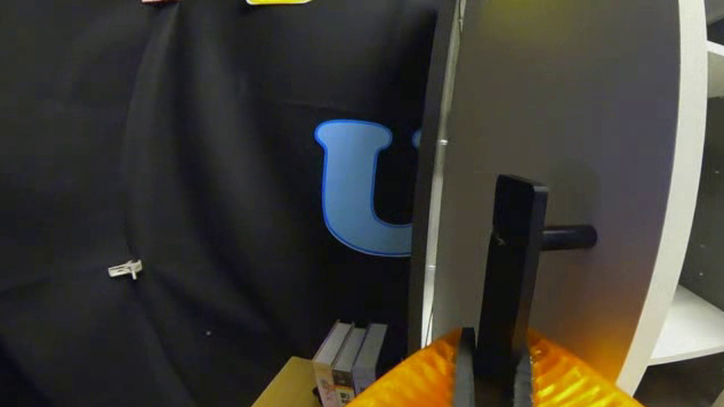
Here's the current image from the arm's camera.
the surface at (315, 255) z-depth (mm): 378
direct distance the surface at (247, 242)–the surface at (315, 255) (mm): 80
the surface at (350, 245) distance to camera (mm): 370
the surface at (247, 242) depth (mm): 387
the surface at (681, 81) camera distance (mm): 62
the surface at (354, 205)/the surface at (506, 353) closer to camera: surface at (506, 353)
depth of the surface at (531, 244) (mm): 95
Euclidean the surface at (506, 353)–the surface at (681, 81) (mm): 109
